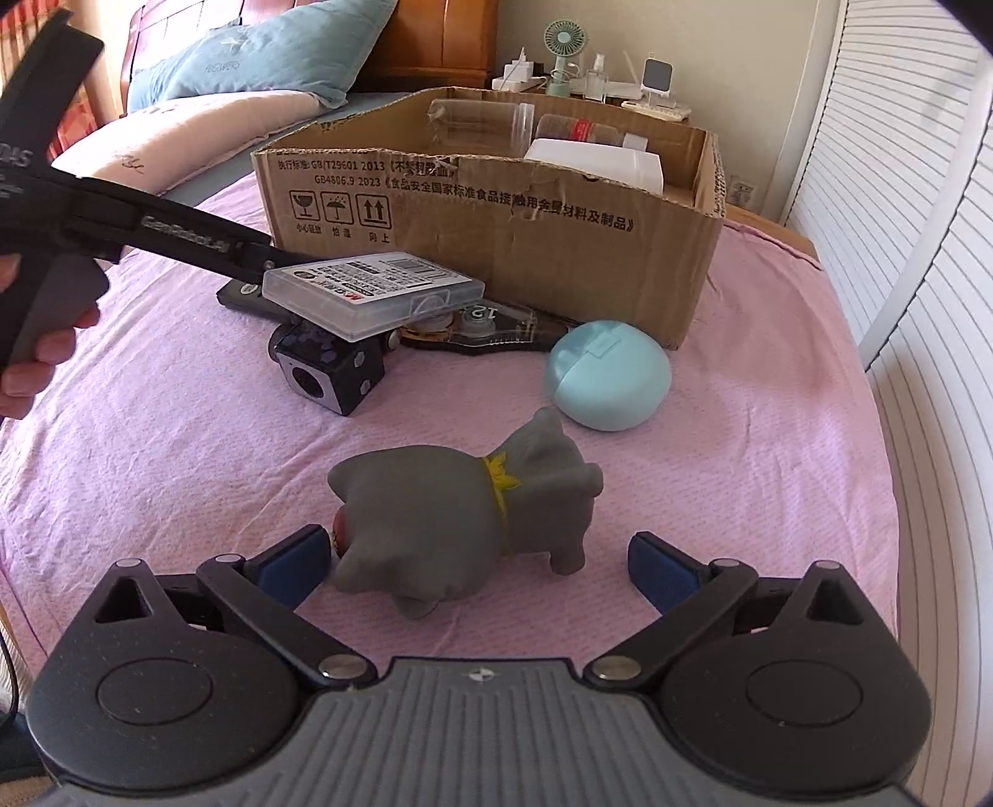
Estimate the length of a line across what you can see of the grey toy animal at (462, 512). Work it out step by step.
True size: about 3.6 cm
Edge pixels: (446, 447), (481, 585)
Apparent size = sqrt((481 - 446)^2 + (585 - 447)^2) = 142 px
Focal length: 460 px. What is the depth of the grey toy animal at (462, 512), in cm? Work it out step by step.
Distance from the camera = focal length * true size / apparent size = 460 * 3.6 / 142 = 11.7 cm
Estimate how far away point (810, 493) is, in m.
0.164
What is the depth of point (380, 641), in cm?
13.1
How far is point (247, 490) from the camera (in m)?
0.163
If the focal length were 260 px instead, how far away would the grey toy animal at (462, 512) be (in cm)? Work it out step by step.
Distance from the camera = focal length * true size / apparent size = 260 * 3.6 / 142 = 6.6 cm
